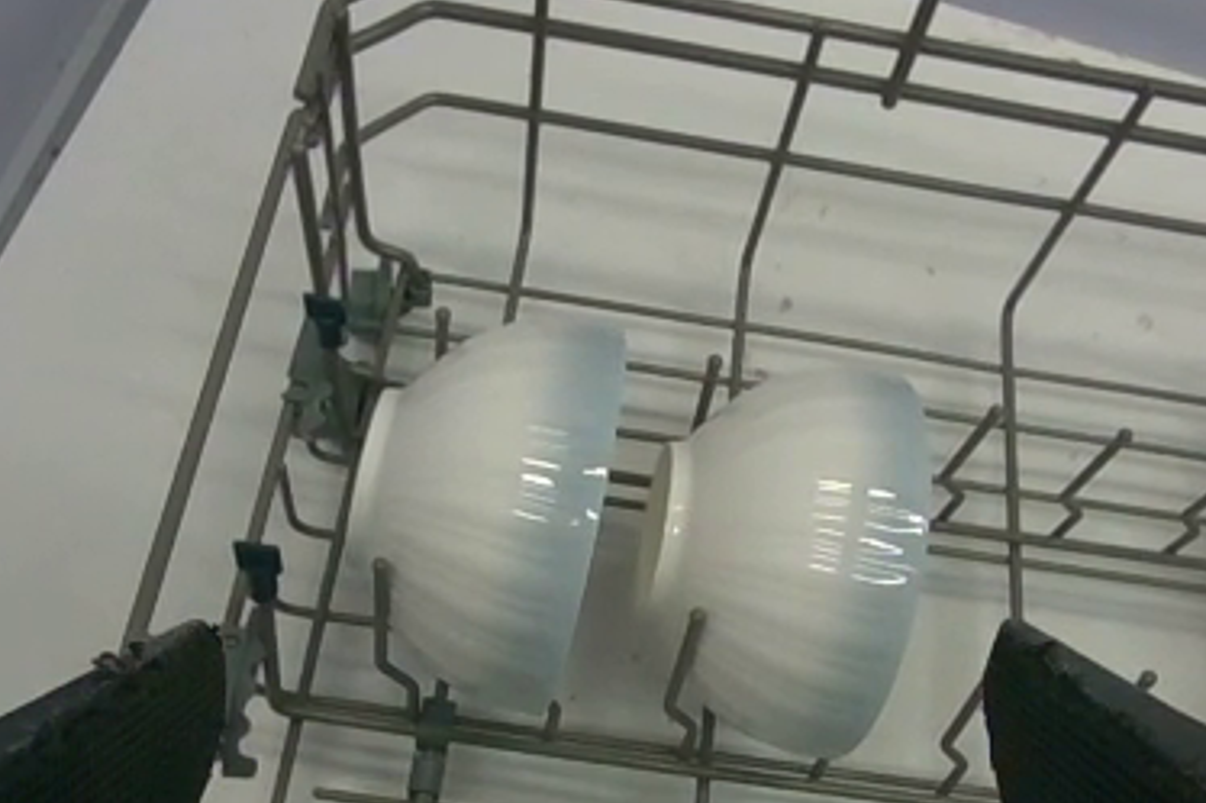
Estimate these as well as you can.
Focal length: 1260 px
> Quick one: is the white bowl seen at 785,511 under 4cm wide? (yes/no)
no
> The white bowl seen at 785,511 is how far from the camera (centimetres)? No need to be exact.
34cm
